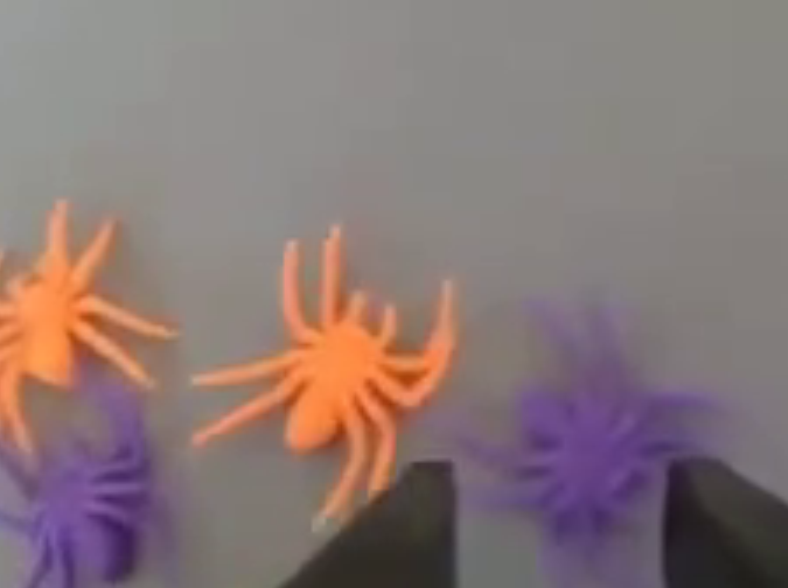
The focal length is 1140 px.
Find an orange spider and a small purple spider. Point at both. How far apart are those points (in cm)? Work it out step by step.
Orange spider: pixel (348, 376), depth: about 13.7 cm
Small purple spider: pixel (611, 428), depth: about 12.9 cm
Gap across the image: about 3.1 cm
Depth gap = 13.7 - 12.9 = 0.8 cm
Total distance = sqrt(gap across the image^2 + depth gap^2) = sqrt(3.1^2 + 0.8^2) = 3.2 cm
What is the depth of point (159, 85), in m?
0.16
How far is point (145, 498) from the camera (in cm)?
14.4
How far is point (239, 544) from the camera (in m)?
0.14
